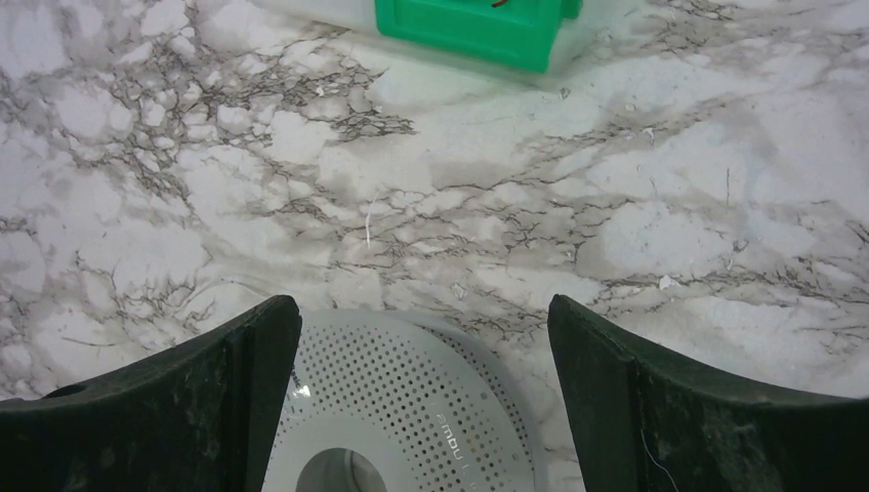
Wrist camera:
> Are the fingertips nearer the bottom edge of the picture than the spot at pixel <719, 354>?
no
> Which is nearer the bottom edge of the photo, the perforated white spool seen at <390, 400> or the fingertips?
the perforated white spool seen at <390, 400>
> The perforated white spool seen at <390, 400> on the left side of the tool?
yes
